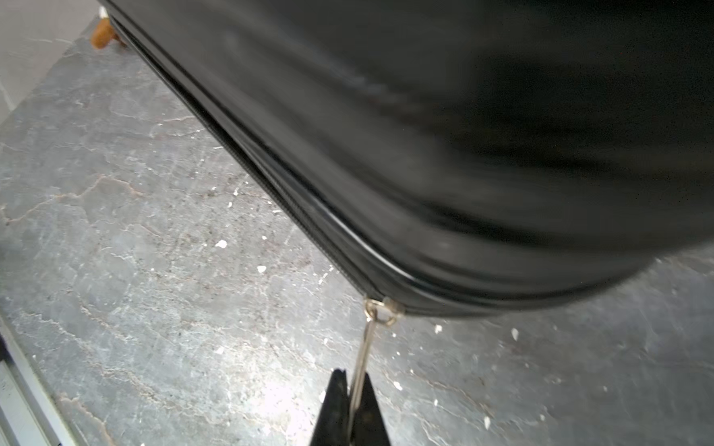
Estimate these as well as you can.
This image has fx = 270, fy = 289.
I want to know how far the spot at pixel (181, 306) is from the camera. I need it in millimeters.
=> 251
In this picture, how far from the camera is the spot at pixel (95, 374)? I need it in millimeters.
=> 249
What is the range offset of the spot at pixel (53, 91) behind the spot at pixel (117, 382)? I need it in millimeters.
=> 178
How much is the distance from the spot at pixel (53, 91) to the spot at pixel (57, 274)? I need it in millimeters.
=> 303
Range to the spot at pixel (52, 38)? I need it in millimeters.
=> 492
